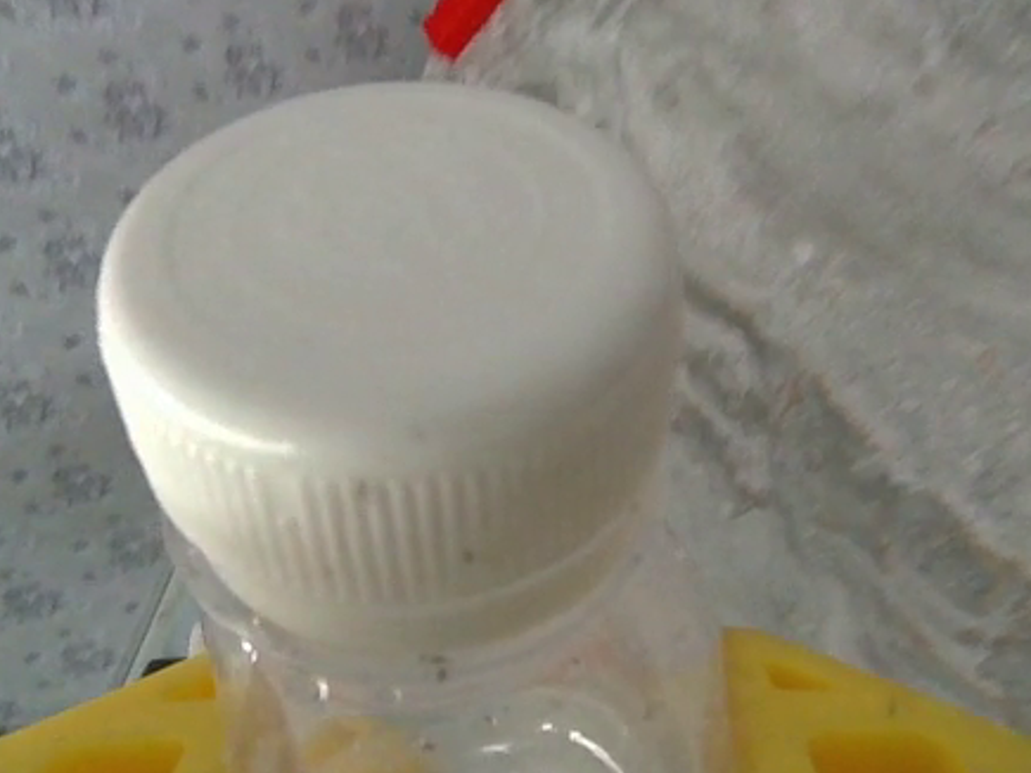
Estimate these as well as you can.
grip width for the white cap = 42 mm
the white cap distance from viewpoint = 67 mm
